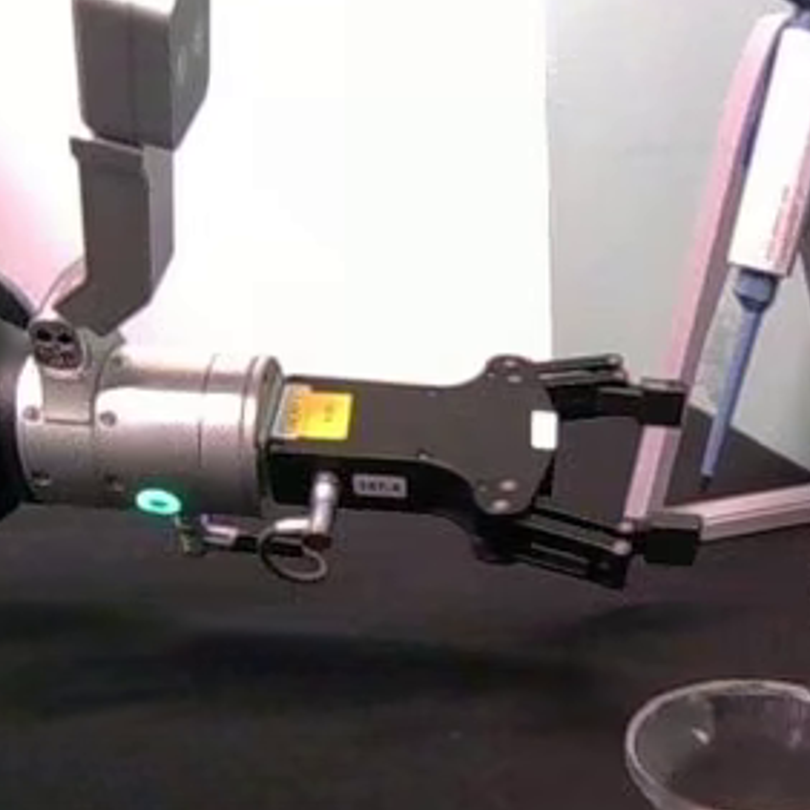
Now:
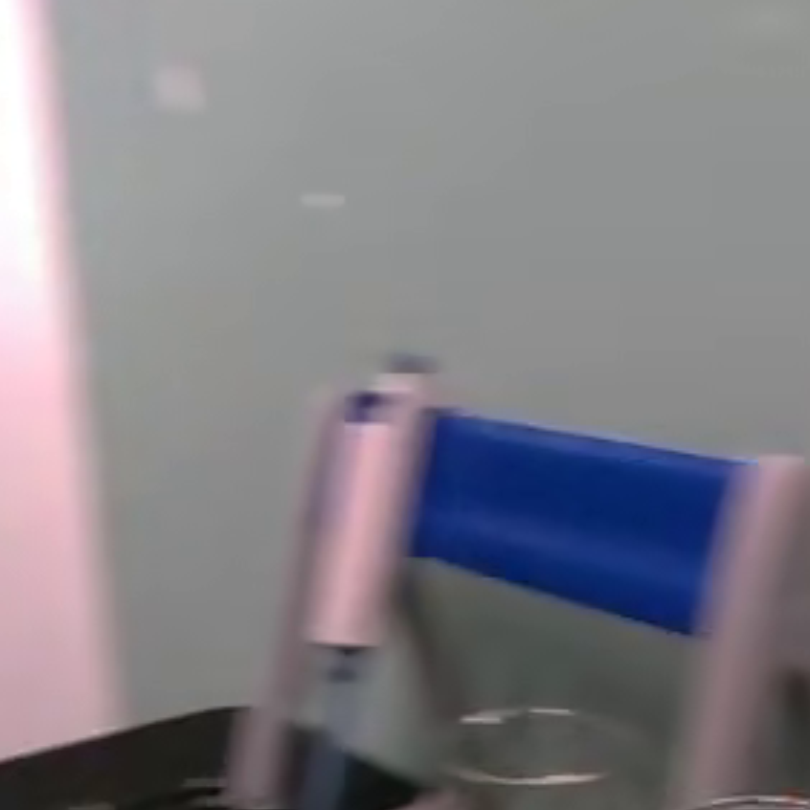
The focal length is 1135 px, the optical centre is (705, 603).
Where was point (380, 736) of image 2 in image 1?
[775, 429]
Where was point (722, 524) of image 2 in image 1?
out of view
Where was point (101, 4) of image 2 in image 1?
out of view
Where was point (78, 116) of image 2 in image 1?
out of view
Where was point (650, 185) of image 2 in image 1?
out of view
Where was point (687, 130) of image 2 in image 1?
out of view
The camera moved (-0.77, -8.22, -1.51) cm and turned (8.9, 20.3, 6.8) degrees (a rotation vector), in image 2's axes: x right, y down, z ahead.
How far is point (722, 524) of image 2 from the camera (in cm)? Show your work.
Same point in image 1: out of view, so can't triangulate
Depth by eye ≈ 42.1 cm
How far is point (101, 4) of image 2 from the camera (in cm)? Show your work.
Same point in image 1: out of view, so can't triangulate
Depth by eye ≈ 82.1 cm
